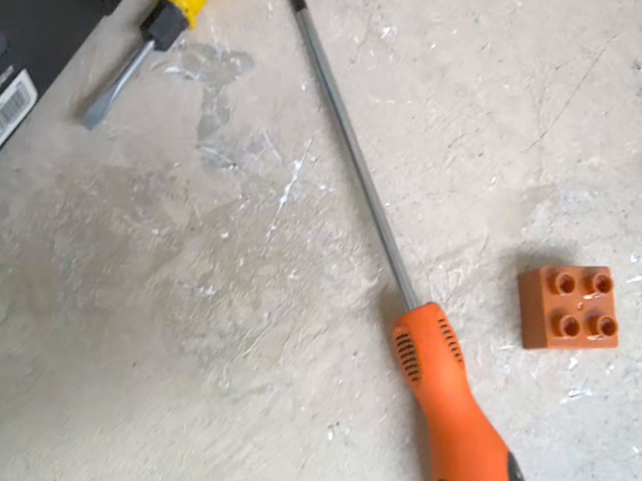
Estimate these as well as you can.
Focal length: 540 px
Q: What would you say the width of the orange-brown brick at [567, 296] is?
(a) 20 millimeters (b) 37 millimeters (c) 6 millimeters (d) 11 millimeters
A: (b)
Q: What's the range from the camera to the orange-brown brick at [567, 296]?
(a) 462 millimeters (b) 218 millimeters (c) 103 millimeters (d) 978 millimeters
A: (b)
